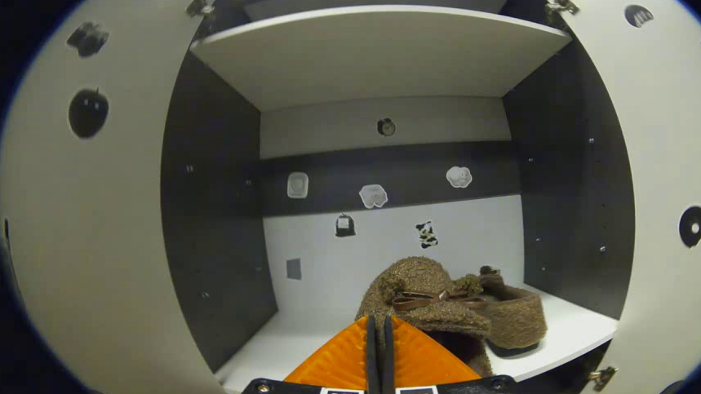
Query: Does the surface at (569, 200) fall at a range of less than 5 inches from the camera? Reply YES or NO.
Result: NO
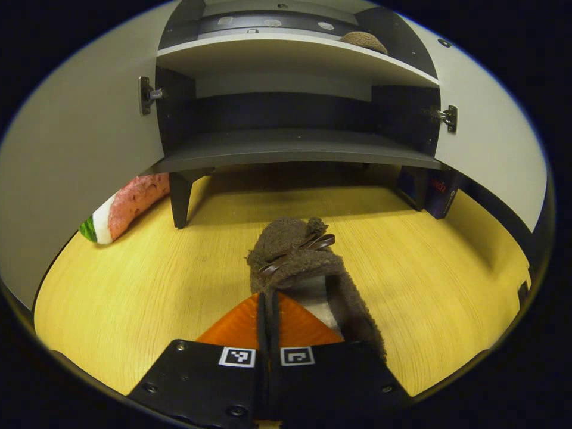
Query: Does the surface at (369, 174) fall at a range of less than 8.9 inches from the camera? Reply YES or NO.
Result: NO
